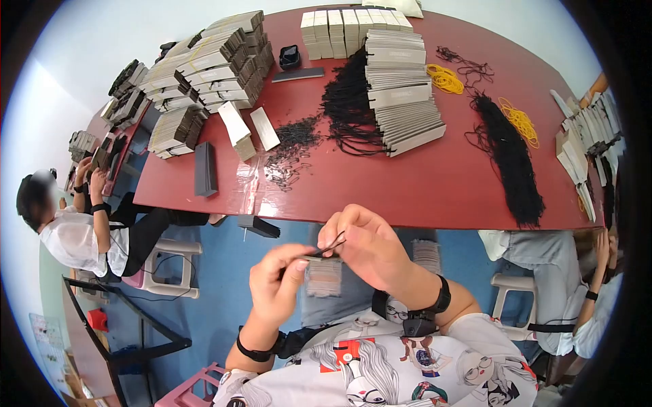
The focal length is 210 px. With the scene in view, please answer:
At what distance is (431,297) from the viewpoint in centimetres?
23.8

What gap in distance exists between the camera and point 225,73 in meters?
0.324

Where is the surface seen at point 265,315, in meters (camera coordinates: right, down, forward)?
(-0.058, 0.138, 0.223)

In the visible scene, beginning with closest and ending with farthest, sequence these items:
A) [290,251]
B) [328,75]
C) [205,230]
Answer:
[290,251] → [328,75] → [205,230]

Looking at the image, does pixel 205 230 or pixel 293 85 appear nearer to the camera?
pixel 293 85

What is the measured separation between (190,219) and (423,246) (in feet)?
3.480

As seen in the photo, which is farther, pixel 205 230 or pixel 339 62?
pixel 205 230

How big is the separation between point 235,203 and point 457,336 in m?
0.434

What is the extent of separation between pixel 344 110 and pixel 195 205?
14.15 inches

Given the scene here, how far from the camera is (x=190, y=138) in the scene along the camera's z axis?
16.20 inches

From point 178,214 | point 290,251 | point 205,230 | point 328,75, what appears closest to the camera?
point 290,251

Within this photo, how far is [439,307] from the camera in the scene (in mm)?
241

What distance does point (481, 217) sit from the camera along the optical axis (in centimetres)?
28.2

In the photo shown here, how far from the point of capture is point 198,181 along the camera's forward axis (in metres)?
0.366

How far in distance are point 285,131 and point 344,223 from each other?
26.1cm

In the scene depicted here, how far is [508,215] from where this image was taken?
267 mm

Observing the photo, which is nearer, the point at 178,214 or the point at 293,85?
the point at 293,85

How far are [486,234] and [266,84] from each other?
1164 mm

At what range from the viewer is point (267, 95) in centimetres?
44.2

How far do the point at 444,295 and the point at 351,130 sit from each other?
1.039 feet

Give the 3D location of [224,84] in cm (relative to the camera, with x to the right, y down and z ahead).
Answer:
(-18.6, -24.7, 35.9)

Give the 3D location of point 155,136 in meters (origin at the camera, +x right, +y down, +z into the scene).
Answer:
(-0.384, -0.162, 0.387)

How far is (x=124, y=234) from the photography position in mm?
659
